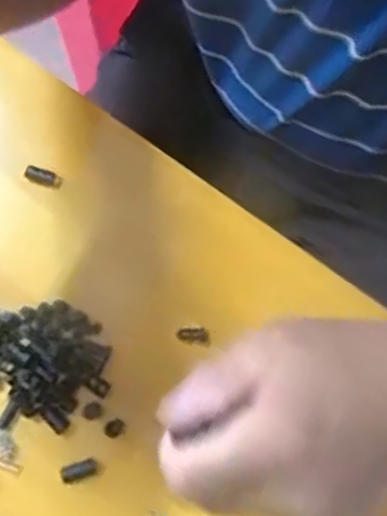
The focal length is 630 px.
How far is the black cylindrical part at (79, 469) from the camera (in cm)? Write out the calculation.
Opposite edges: (60, 477), (99, 465)
True size: about 2.3 cm
Size in the image = sqrt((99 - 60)^2 + (477 - 465)^2) = 41 px
Distance = focal length * true size / size in the image = 630 * 2.3 / 41 = 35.3 cm
